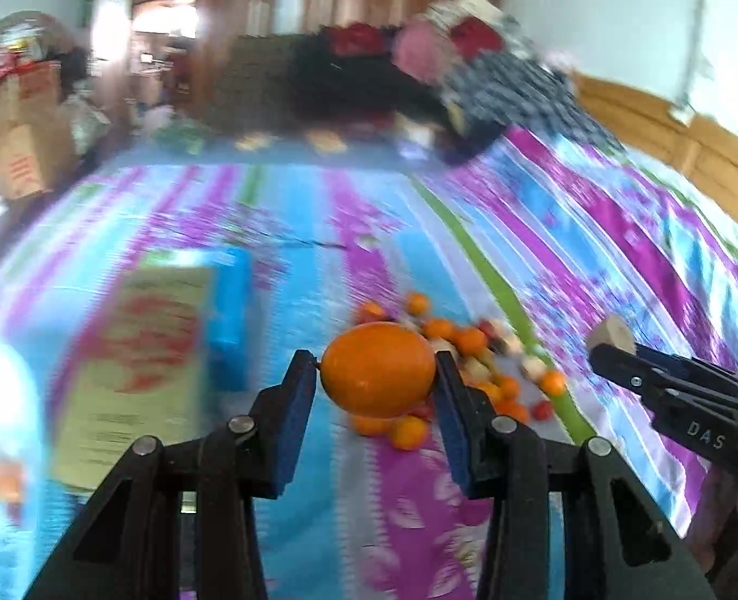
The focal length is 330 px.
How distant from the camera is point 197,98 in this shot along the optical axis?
5.036 ft

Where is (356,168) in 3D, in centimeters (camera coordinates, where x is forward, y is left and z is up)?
(96.2, 3.8, 40.2)

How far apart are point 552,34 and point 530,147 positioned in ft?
3.62

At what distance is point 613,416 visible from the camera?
0.36 m

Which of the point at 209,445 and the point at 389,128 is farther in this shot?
the point at 389,128

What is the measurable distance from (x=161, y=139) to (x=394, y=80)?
3.405ft

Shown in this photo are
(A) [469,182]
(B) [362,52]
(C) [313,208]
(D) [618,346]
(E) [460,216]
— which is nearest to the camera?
(D) [618,346]

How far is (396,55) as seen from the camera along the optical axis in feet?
3.97

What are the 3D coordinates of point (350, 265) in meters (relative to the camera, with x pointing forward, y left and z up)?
(0.567, 0.031, 0.059)

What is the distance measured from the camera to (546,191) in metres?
0.77

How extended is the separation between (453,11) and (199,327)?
2.04 meters

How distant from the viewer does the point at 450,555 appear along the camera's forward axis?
0.771 feet

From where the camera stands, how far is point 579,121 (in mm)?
838

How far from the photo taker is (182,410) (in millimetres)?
198

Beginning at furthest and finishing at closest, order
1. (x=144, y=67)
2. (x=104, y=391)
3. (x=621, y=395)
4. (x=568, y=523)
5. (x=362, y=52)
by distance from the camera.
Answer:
1. (x=144, y=67)
2. (x=362, y=52)
3. (x=621, y=395)
4. (x=104, y=391)
5. (x=568, y=523)

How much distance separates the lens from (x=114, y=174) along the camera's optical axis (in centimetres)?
74.9

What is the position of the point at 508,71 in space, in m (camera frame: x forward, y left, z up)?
(0.972, -0.543, 0.871)

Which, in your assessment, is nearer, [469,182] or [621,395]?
[621,395]

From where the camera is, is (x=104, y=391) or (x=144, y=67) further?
(x=144, y=67)

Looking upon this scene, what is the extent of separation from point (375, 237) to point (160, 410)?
0.53 meters

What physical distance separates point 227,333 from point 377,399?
245 mm

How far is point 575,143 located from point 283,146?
0.96m

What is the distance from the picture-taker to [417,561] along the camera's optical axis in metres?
0.23
